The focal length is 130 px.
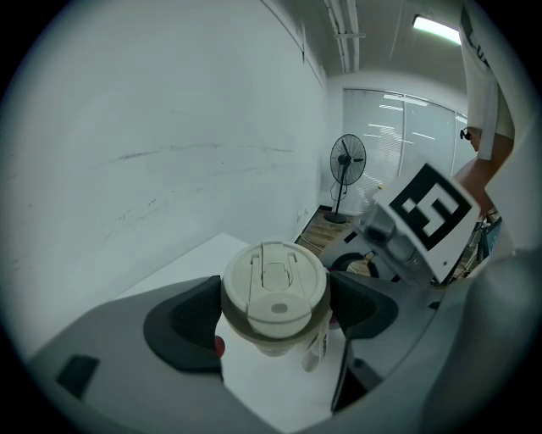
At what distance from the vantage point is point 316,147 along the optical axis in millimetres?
1540

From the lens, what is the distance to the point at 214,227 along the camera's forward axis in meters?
0.50

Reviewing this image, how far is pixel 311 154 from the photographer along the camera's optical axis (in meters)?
1.41

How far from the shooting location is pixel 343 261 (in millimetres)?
131

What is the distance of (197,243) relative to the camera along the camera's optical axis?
1.440ft

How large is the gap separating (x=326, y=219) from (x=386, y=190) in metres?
2.19

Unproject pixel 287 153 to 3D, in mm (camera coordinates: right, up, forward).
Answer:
(115, 464, 902)

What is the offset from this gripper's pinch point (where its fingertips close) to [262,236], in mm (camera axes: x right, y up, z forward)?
(-75, -84, 735)

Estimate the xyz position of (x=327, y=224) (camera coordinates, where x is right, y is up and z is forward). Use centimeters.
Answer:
(90.7, -14.2, 200.6)

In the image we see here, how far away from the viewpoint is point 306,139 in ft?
3.84

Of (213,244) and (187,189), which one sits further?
(213,244)

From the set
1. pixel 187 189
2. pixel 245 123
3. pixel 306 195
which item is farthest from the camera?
pixel 306 195

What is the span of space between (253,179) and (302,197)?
0.91m

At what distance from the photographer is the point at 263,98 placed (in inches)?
21.28

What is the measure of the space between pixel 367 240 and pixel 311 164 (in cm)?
156.3

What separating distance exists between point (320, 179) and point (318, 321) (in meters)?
2.32

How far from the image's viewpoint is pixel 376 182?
1.87 meters

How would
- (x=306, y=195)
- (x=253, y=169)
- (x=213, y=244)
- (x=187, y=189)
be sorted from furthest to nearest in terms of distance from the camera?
(x=306, y=195)
(x=253, y=169)
(x=213, y=244)
(x=187, y=189)

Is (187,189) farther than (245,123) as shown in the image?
No

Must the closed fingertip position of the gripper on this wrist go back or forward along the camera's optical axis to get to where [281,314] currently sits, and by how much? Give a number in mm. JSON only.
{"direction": "back", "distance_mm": 52}

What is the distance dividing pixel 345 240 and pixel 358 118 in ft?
8.80

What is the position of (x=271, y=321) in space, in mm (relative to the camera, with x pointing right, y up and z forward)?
(0, -55, 55)

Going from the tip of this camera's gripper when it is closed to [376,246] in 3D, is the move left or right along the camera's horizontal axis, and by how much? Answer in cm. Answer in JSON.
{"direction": "right", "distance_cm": 9.7}

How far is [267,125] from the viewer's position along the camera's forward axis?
2.060 feet

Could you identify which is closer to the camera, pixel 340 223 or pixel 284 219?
pixel 284 219

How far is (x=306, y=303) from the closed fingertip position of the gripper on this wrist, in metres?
0.05

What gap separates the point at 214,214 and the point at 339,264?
473mm
